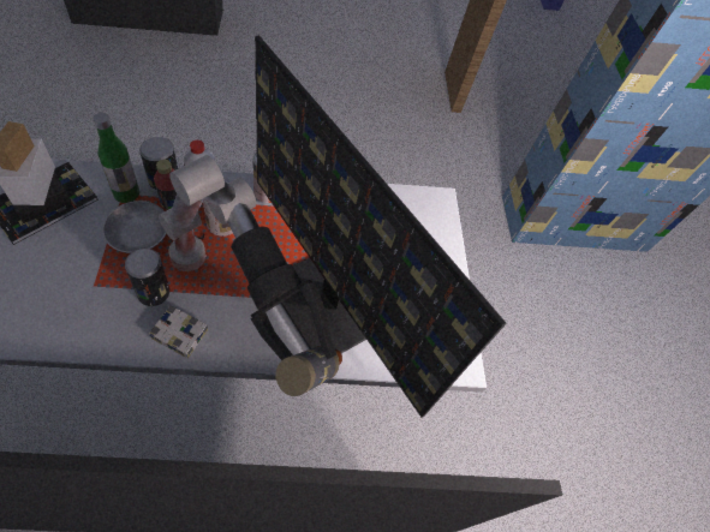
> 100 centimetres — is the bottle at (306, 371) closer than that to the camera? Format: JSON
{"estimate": true}
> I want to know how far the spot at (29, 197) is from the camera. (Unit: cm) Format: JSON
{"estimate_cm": 103.5}
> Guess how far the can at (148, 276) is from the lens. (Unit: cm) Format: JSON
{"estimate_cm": 94.2}
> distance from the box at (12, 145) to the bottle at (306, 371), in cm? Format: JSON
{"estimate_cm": 74.2}
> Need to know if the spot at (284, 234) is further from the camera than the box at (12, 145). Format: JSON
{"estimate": true}
